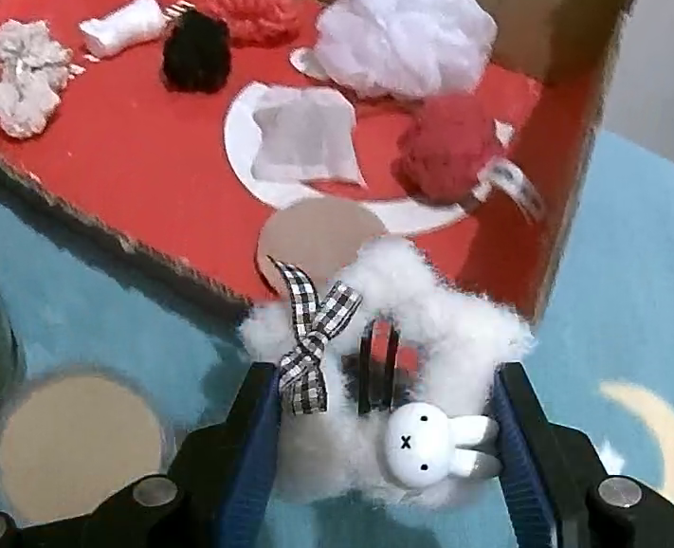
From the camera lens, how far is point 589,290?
0.240 meters

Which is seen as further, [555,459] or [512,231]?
[512,231]

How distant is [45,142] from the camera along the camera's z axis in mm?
256

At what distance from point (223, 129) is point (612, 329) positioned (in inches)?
7.90

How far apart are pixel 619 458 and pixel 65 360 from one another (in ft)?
0.664

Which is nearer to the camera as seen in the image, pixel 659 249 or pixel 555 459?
pixel 555 459

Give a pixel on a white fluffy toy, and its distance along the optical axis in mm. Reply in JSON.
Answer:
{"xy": [446, 317], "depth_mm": 116}

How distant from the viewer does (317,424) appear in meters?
0.111

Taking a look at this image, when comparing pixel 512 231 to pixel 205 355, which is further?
pixel 512 231

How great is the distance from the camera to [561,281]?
242mm

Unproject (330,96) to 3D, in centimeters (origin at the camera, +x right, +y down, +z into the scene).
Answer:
(-0.4, -8.6, 27.4)

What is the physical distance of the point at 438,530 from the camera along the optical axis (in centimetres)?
17.0

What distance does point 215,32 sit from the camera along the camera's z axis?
27.3 cm

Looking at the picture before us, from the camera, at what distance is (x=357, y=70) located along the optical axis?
11.28 inches

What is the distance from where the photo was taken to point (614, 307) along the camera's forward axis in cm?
23.5

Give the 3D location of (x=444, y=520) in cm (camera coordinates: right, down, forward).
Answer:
(3.3, 7.9, 17.3)

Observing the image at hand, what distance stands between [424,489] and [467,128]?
0.602ft

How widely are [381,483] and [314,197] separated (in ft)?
0.546
